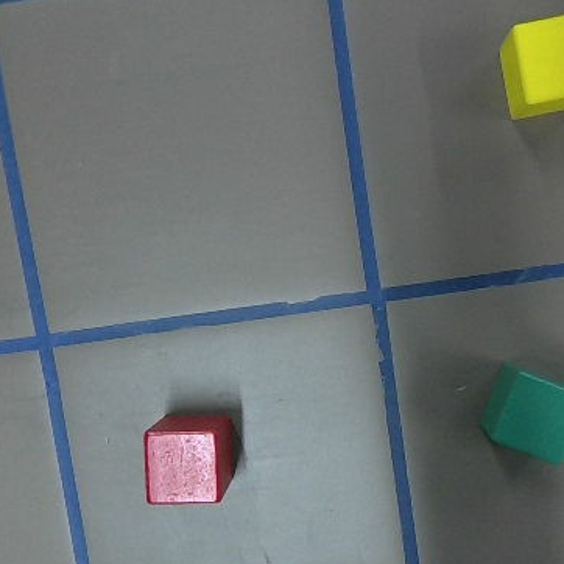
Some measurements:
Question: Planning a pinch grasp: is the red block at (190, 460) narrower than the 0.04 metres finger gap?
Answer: nope

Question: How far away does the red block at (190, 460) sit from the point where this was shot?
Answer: It's roughly 0.474 metres from the lens.

